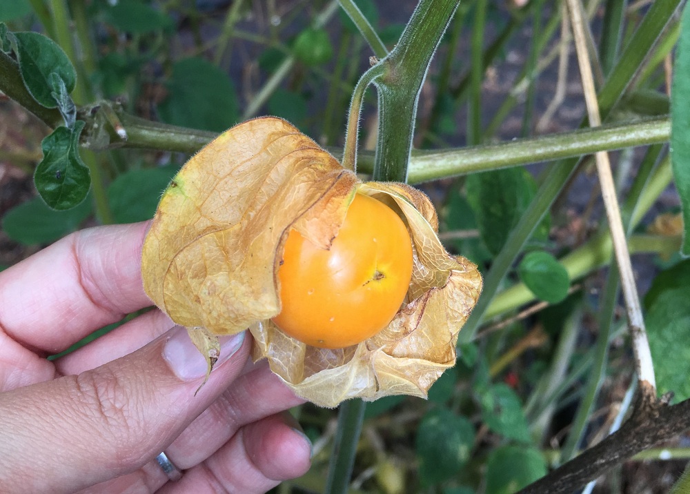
further back: point (x=244, y=397) or the small leaf at (x=62, y=169): Point (x=244, y=397).
distance from the papery husk at (x=247, y=252) to the small leaf at (x=62, y=169): 45 millimetres.
point (x=345, y=212) ↔ point (x=207, y=208) distance: 26 millimetres.
point (x=244, y=397) ↔ point (x=259, y=221) distance: 89 millimetres.
